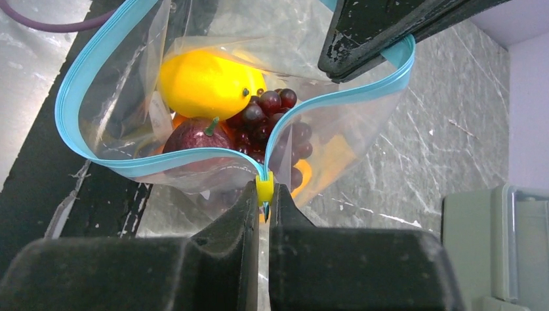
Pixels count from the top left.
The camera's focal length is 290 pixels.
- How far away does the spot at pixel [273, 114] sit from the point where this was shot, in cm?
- 24.5 centimetres, roughly.
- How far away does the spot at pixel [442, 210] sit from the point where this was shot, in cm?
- 51.4 centimetres, roughly.
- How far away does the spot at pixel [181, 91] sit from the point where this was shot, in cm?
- 22.3 centimetres, roughly.
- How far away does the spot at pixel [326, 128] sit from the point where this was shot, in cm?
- 14.6 centimetres, roughly.
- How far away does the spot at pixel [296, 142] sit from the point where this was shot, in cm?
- 14.8 centimetres, roughly.
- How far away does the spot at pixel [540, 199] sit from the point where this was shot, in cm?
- 39.8 centimetres, roughly.
